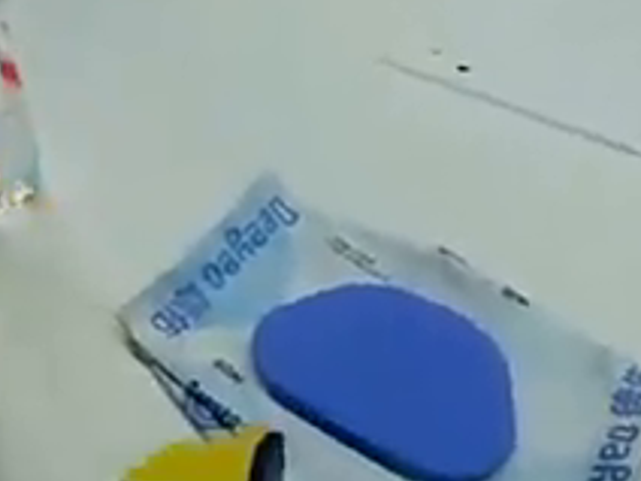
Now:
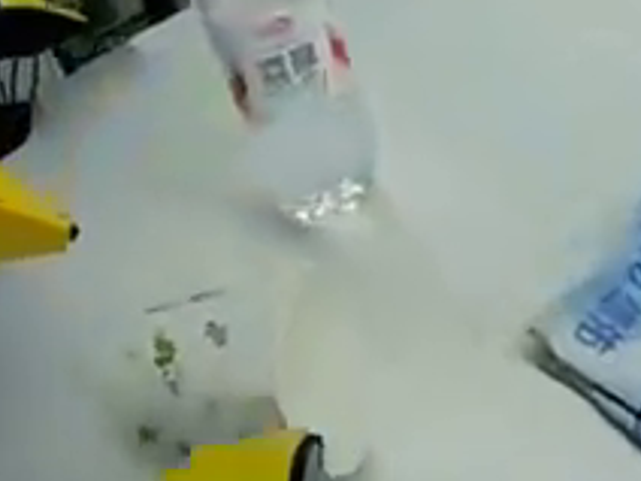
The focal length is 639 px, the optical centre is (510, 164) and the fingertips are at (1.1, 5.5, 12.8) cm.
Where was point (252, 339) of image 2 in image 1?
out of view
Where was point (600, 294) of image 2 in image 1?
[176, 289]
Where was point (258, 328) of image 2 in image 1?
out of view
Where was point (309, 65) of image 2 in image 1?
out of view
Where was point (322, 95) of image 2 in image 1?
out of view
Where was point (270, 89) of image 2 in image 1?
out of view
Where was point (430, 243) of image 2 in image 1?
[68, 240]
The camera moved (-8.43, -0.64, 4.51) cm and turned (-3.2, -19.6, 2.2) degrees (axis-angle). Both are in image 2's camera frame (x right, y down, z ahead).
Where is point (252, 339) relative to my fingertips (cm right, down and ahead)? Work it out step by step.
Match in image 1: out of view, so can't triangulate
Depth by eye ≈ 16.3 cm
Right of the camera ≈ -7.2 cm
Down from the camera ≈ 4.9 cm
From the fingertips = (right, down, depth) - fingertips = (-7.2, 4.9, 16.3) - (1.1, 5.5, 12.8) = (-8.3, -0.6, 3.5) cm
Between the fingers? no
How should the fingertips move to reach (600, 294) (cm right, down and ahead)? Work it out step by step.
Match in image 1: (176, 289)
Lens distortion: too large to triangulate
Depth by eye ≈ 23.3 cm
Right of the camera ≈ 3.3 cm
Down from the camera ≈ 4.9 cm
From the fingertips = (right, down, depth) - fingertips = (3.3, 4.9, 23.3) - (1.1, 5.5, 12.8) = (2.2, -0.6, 10.5) cm
Between the fingers? no
